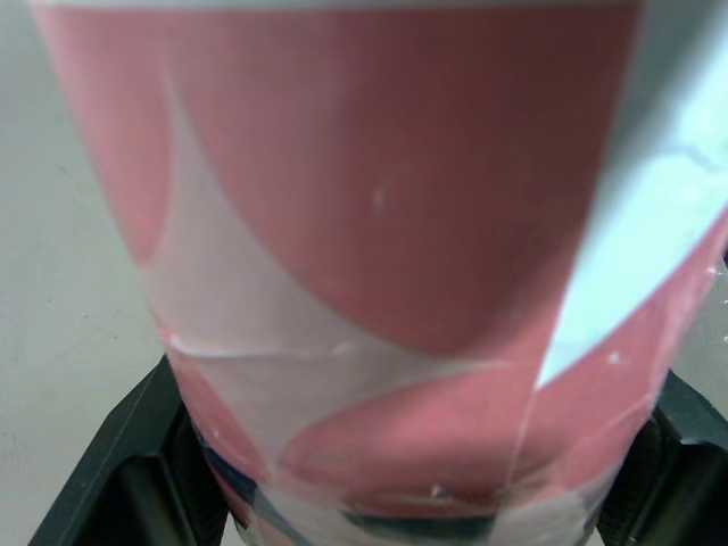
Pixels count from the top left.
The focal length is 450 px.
Q: How far is the point at (681, 448) to the point at (85, 323)? (in centimetres) Roughly is fine. Write numbers in words.
A: thirteen centimetres
Q: Figure out the depth difference between the point at (85, 323) and the closer point at (687, 407)
(in centimetres) Roughly is fine. Write numbers in words.
A: five centimetres
Q: Measure the point at (621, 456) to the point at (679, 521), straight line. (in centimetres) Roughly is fine. Write numbers in words.
A: one centimetre
